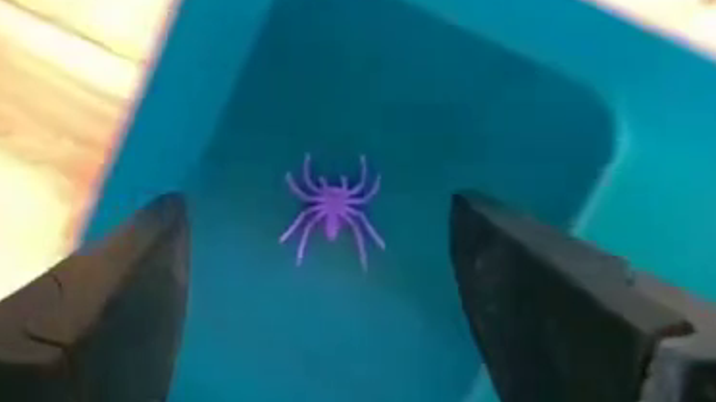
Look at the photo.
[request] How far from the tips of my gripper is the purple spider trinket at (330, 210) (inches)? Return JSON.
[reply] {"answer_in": 3.0}
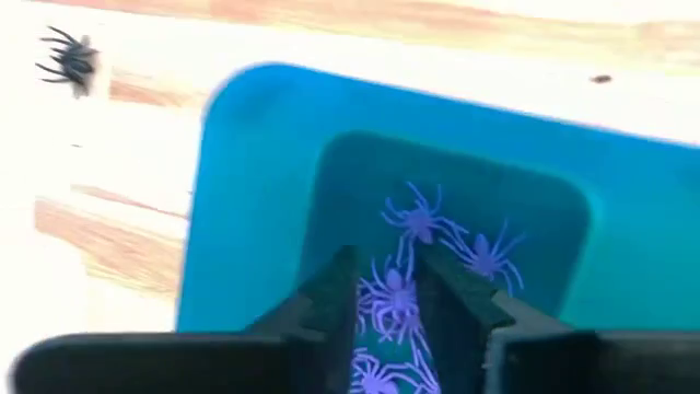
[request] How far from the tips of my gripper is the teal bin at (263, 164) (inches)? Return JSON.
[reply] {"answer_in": 3.0}
